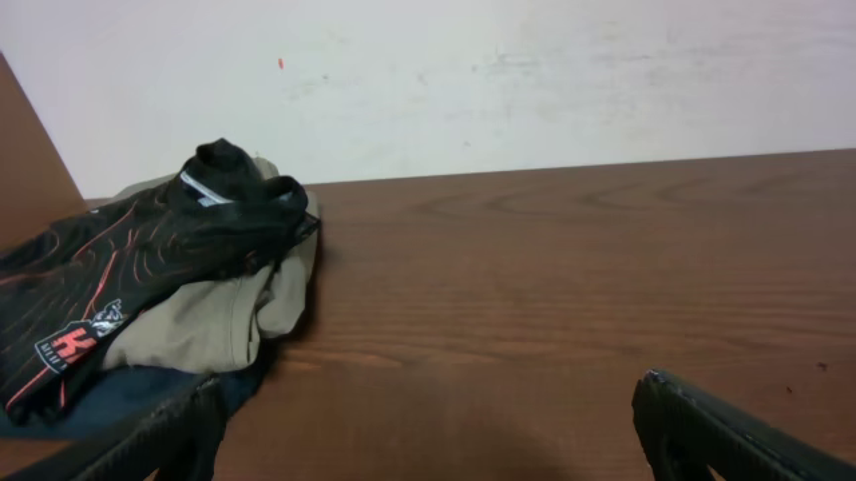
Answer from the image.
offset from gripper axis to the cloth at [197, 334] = left by 0.150 meters, down by 0.104 meters
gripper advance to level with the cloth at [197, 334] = 0.151 meters
